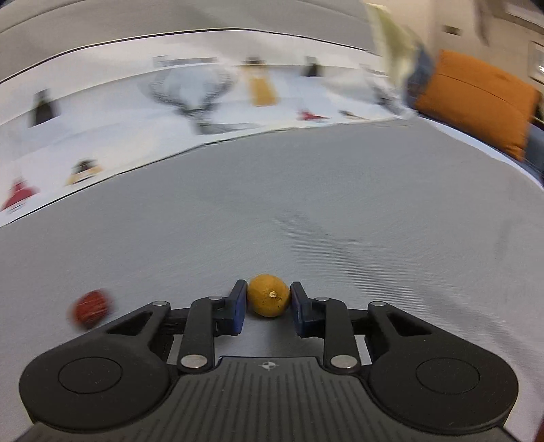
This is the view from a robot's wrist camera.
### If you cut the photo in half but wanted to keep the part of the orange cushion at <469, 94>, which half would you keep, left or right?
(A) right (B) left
(A) right

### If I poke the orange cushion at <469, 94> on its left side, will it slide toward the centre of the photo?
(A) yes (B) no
(B) no

